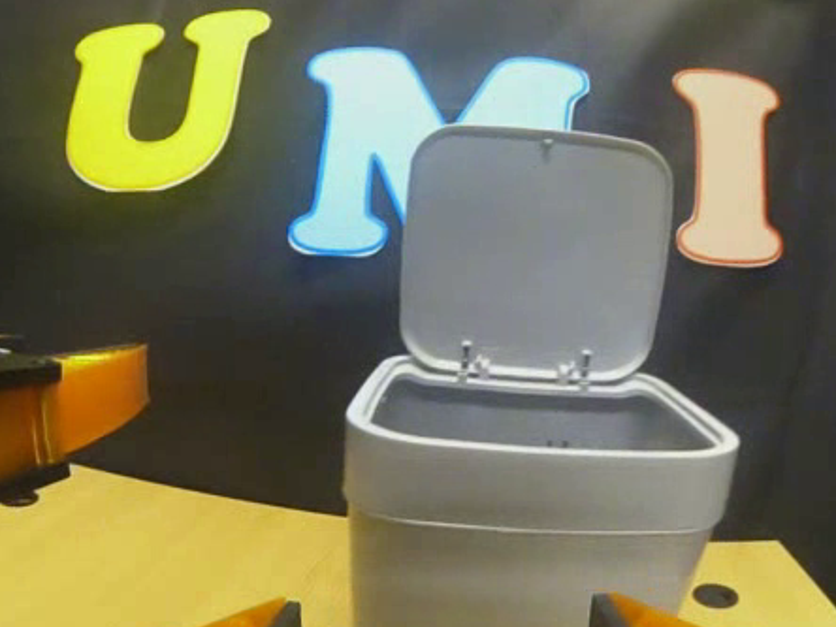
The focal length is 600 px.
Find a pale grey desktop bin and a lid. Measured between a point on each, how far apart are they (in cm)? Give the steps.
Pale grey desktop bin: pixel (537, 469), depth ≈ 24.1 cm
Lid: pixel (537, 200), depth ≈ 41.3 cm
Gap in the image plane ≈ 17.7 cm
Depth gap = 41.3 − 24.1 = 17.2 cm
Total distance = √(gap in the image plane² + depth gap²) = √(17.7² + 17.2²) = 24.7 cm
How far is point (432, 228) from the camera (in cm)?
41.7
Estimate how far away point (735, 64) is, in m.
0.681
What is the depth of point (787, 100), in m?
0.685
